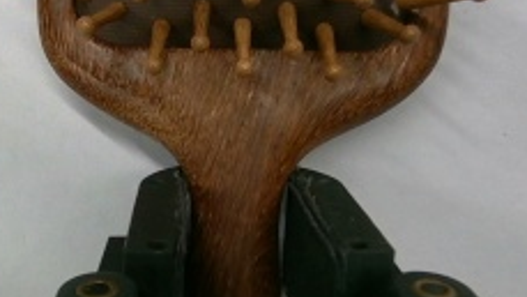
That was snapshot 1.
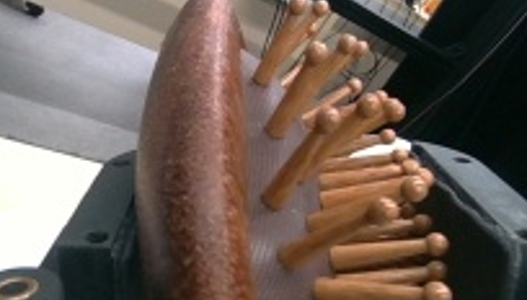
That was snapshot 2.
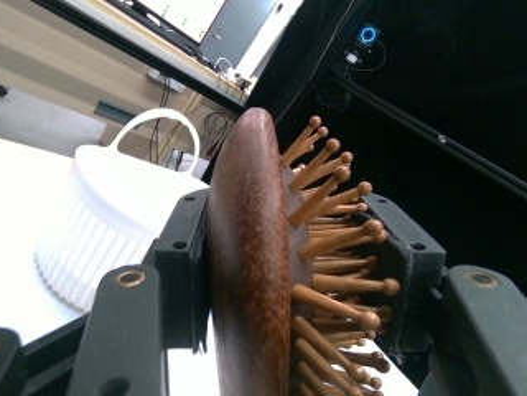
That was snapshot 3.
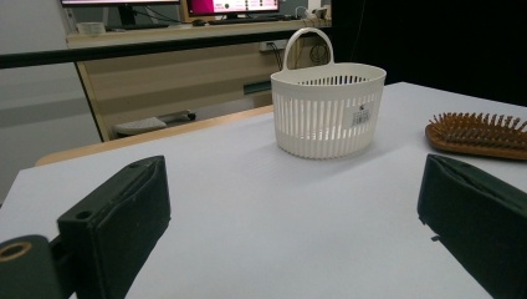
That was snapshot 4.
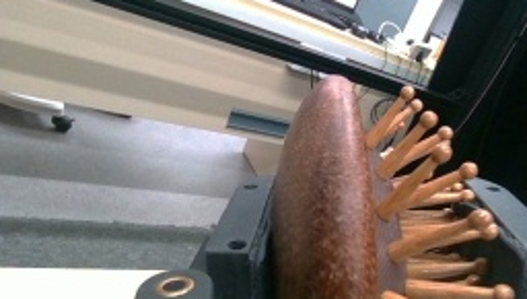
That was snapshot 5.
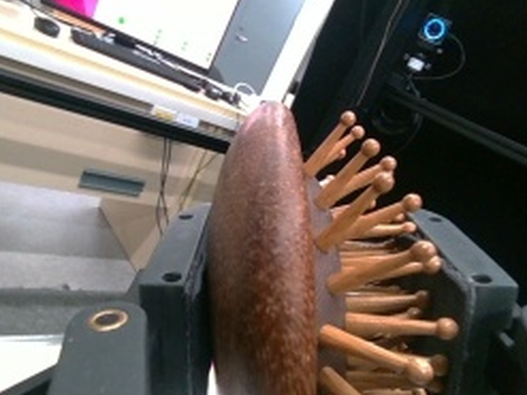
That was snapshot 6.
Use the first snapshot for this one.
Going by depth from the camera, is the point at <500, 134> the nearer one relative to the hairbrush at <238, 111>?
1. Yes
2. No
2. No
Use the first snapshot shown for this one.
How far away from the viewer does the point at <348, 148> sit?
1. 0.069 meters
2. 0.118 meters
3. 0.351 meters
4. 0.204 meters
2. 0.118 meters
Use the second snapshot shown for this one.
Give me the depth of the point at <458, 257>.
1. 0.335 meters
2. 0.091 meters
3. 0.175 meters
2. 0.091 meters
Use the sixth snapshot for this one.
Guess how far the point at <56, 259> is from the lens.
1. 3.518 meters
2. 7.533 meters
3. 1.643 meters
3. 1.643 meters
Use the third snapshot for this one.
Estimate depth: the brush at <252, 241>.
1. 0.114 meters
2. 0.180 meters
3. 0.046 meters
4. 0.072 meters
4. 0.072 meters
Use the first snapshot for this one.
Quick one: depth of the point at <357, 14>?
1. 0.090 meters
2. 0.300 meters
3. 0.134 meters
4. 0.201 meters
1. 0.090 meters
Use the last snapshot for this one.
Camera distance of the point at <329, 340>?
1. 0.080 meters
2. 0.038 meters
1. 0.080 meters
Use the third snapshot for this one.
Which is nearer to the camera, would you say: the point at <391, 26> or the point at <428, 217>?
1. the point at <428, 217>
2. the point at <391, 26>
1. the point at <428, 217>
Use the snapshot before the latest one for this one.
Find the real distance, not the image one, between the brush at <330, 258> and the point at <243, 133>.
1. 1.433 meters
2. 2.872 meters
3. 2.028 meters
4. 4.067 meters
1. 1.433 meters
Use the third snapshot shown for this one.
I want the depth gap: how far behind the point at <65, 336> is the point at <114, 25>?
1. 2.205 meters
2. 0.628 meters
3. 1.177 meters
3. 1.177 meters
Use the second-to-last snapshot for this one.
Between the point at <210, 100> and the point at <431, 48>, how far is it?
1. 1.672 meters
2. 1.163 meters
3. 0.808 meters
3. 0.808 meters
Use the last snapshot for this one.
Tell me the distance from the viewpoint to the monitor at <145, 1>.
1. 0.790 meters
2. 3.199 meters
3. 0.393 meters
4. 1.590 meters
4. 1.590 meters
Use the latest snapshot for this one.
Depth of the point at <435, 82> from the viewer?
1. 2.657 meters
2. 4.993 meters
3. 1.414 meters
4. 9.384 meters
3. 1.414 meters
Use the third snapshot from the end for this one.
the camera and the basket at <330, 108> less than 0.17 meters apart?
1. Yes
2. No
2. No
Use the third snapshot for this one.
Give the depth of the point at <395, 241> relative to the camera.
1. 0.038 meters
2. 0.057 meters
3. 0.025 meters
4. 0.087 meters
4. 0.087 meters
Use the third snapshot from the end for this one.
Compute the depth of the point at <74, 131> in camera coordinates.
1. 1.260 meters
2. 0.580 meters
1. 1.260 meters
